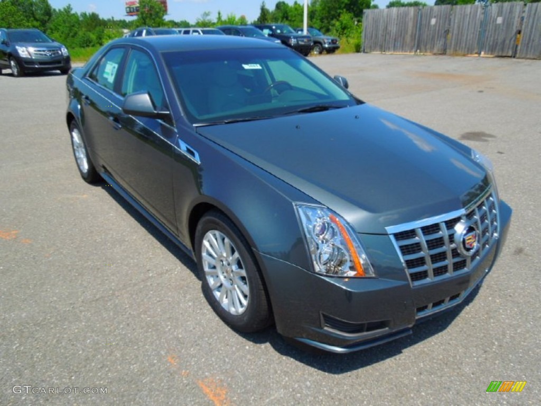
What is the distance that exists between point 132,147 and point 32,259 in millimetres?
1225

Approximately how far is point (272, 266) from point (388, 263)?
1.89 ft

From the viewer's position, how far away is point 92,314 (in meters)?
3.02

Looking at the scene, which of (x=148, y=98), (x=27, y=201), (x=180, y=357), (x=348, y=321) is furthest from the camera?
(x=27, y=201)

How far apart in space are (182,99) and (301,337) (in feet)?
6.07

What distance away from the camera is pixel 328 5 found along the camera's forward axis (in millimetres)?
57375

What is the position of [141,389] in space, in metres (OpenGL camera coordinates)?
(-0.68, -0.98, -2.41)

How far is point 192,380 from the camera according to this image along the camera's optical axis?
96.9 inches

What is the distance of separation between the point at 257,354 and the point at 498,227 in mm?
1651

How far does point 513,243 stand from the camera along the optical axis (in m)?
3.86

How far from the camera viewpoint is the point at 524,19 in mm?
20750

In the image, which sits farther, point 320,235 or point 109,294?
point 109,294

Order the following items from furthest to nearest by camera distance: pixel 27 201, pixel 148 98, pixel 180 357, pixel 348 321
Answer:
pixel 27 201 > pixel 148 98 > pixel 180 357 > pixel 348 321

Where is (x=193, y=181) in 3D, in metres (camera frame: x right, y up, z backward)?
(-0.49, 0.14, -2.89)

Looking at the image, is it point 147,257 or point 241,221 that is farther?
point 147,257

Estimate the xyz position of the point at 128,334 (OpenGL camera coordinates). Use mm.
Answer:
(-881, -812, -2830)

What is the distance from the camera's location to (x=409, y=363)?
2561mm

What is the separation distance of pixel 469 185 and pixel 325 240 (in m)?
1.03

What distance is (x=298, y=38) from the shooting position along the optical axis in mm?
25047

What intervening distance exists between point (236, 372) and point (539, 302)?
2082 millimetres

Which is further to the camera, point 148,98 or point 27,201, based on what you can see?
point 27,201

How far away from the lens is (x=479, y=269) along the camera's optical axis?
2553mm

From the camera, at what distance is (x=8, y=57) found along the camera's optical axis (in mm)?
16781
